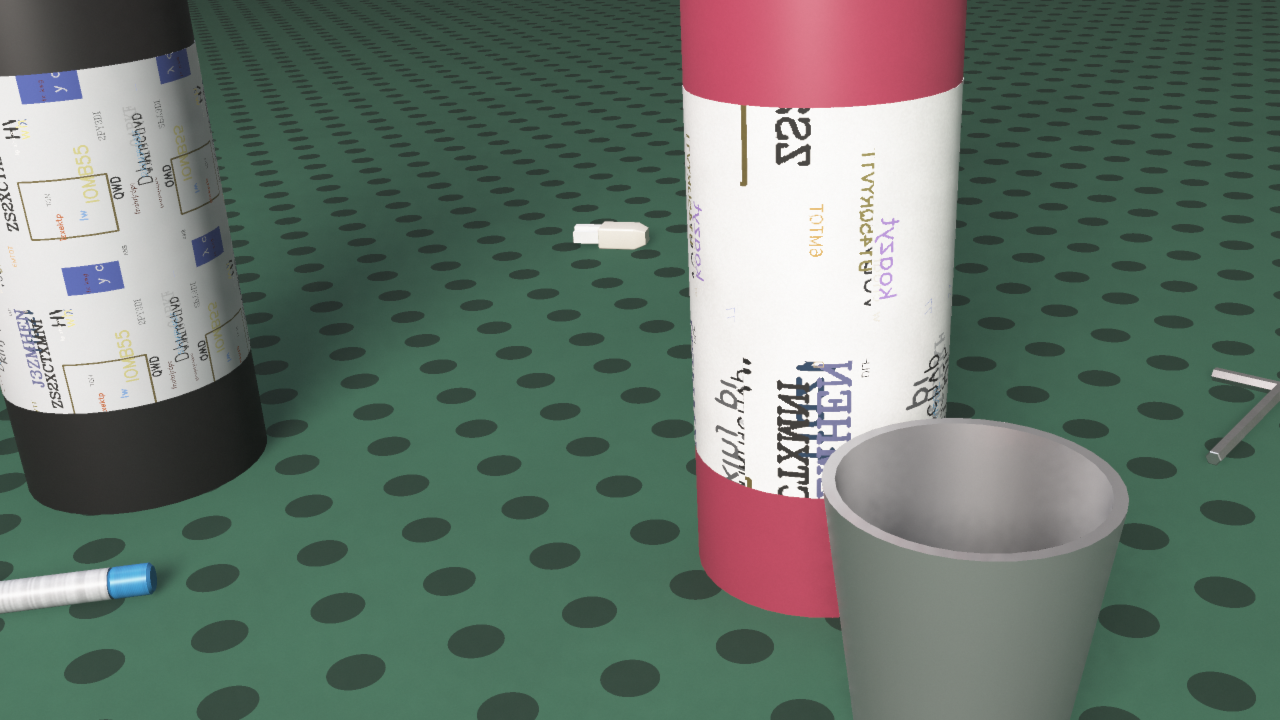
(1) Is the distance from the camera to the point at [724, 487] smaller than the distance from the camera to the point at [1125, 86]? Reply YES or NO.
Solution: YES.
(2) Need the closer of the point at [342, 543] and the plug seen at [613, 235] to the camera.
Solution: The point at [342, 543].
(3) Report the depth value at the point at [756, 89].
Solution: Around 313 millimetres.
(4) Would the point at [48, 637] be more than 200 millimetres from the camera in this shot? Reply YES or NO.
Solution: YES.
